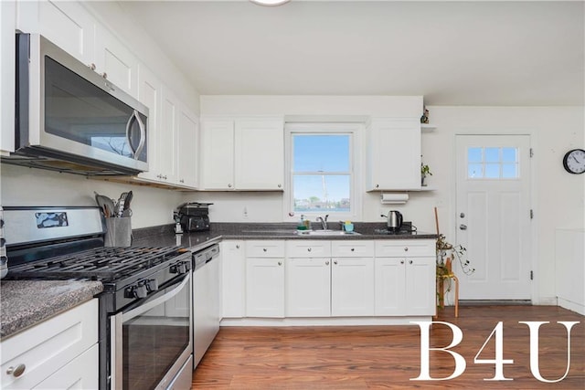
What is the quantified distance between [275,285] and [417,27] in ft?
8.02

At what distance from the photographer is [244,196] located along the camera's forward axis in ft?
11.8

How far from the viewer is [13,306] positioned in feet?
2.71

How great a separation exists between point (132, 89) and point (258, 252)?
1756mm

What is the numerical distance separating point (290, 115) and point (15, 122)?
264cm

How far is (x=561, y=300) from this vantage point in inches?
140

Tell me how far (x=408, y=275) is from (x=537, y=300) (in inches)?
79.2

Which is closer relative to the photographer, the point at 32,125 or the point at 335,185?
the point at 32,125

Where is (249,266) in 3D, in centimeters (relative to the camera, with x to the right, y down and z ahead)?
(-43, 70, 293)

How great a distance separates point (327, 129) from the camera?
144 inches

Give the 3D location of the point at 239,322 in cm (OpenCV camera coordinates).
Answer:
(-54, 128, 298)

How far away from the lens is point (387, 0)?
178 cm

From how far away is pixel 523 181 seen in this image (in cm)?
368

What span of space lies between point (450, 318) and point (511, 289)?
1.12 meters

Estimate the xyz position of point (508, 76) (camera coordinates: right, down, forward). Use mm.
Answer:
(2069, -1137, 2840)

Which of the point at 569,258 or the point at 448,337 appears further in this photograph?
the point at 569,258

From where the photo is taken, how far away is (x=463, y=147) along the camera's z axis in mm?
3691

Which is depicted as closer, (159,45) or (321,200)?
(159,45)

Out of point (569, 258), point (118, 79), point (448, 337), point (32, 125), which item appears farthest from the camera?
point (569, 258)

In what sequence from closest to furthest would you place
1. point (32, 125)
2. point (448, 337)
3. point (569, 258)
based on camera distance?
point (32, 125), point (448, 337), point (569, 258)

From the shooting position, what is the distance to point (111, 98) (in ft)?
4.89

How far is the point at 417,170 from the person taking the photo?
331 centimetres

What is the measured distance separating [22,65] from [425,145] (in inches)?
145
